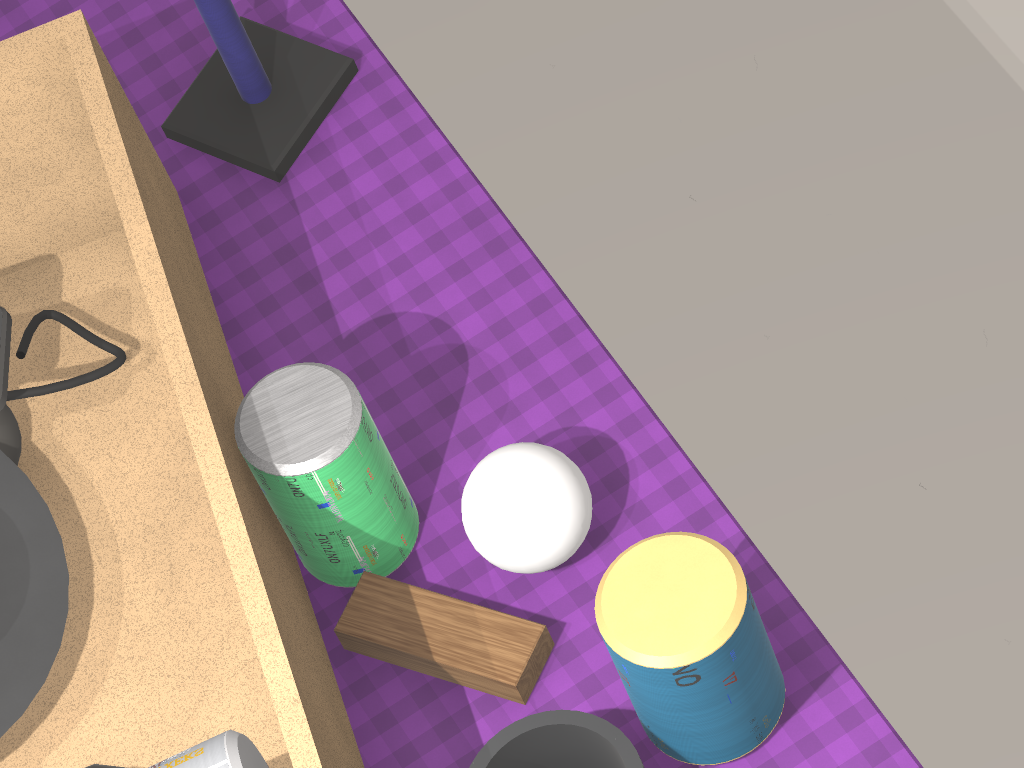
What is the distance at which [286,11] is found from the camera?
94.32 inches

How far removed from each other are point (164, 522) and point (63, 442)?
0.083 m

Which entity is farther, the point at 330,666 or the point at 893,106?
the point at 893,106

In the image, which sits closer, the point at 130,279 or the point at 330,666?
the point at 330,666

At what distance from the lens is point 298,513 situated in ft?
6.938

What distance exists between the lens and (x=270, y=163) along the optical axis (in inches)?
91.38

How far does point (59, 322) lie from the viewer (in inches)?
91.03

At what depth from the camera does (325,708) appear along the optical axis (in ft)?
6.711

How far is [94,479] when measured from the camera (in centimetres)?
225.1

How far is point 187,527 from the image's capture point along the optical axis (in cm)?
222.0

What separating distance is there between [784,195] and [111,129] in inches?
39.40

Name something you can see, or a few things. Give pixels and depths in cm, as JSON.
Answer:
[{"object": "block", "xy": [444, 637], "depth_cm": 212.5}]

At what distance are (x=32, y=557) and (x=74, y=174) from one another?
23.5cm

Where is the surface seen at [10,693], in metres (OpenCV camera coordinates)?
(-0.252, 0.156, 2.121)

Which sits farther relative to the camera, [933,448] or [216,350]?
[933,448]

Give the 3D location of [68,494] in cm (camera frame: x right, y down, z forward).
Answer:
(-23.7, 5.9, 224.9)

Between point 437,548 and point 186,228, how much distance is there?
25.8 centimetres

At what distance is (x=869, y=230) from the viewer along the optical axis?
304.0 centimetres
